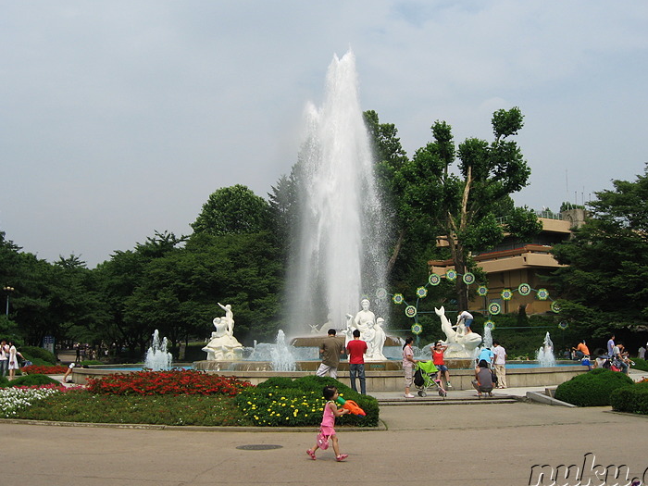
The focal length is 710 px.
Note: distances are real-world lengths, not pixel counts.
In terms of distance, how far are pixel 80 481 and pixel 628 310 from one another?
43.3 m

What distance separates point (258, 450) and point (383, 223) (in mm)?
43520

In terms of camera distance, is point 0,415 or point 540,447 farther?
point 0,415

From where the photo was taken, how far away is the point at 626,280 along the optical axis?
4507cm

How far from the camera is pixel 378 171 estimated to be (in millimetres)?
52250

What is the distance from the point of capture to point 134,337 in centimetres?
6350

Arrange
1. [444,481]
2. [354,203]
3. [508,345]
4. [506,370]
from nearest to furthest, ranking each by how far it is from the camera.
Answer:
[444,481]
[506,370]
[354,203]
[508,345]

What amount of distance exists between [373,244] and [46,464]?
143 feet

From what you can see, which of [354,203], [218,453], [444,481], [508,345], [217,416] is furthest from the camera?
[508,345]

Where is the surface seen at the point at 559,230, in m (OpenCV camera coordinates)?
(23.67, -1.30, 71.57)

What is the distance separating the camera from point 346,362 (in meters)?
22.2

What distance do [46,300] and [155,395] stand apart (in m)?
37.6

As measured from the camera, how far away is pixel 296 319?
4943cm

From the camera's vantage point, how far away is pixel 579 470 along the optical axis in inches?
351

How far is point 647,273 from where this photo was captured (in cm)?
4388

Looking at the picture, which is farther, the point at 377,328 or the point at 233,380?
the point at 377,328

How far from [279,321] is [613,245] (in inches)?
930

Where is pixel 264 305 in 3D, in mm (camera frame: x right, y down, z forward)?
(-4348, 4585, 51940)

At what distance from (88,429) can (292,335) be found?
23.8 metres

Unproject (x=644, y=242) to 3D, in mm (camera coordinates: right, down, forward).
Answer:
(20666, -60, 45884)

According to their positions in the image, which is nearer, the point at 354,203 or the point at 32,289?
the point at 354,203

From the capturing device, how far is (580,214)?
2825 inches

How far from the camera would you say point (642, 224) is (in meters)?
46.7
